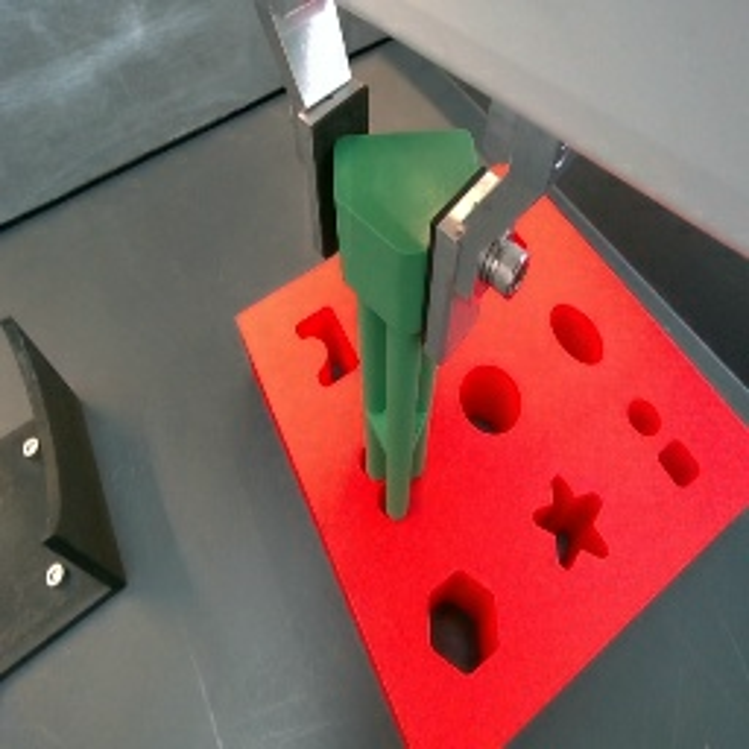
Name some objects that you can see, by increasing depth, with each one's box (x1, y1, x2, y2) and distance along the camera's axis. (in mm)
- red shape sorting board: [237, 199, 749, 749]; 247 mm
- black plastic bracket: [0, 319, 126, 679]; 275 mm

